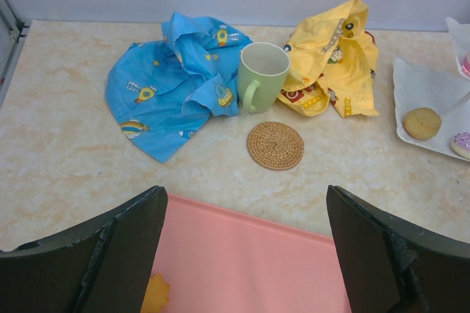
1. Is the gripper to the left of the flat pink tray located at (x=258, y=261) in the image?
Yep
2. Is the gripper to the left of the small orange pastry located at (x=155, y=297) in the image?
Nope
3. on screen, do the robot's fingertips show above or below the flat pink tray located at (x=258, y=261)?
Above
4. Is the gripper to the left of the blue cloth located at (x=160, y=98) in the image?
Nope
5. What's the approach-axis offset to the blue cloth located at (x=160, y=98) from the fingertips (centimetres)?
30.9
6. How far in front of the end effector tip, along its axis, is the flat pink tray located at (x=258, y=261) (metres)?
0.054
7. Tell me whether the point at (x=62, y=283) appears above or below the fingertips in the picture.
Below
